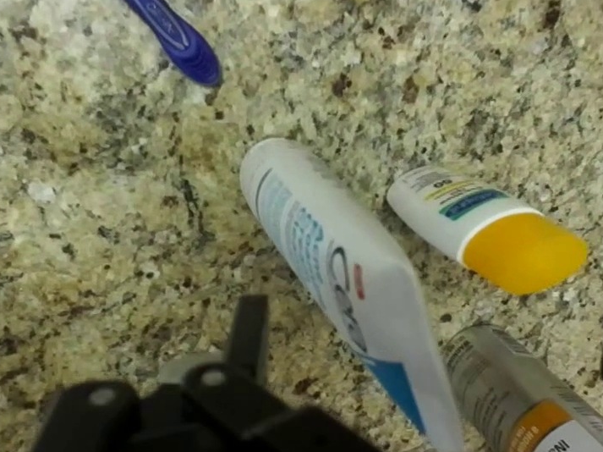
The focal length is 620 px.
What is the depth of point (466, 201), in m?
0.267
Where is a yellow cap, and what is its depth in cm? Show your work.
Location: (522, 250)
Endpoints: (482, 229), (566, 277)
Apparent span = sqrt((566 - 482)^2 + (277 - 229)^2) = 97 px
True span: about 3.6 cm
Distance = focal length * true span / apparent span = 620 * 3.6 / 97 = 23.0 cm
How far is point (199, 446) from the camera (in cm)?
11.1
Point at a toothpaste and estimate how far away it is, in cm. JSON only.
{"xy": [346, 257], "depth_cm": 14.6}
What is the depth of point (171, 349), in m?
0.323
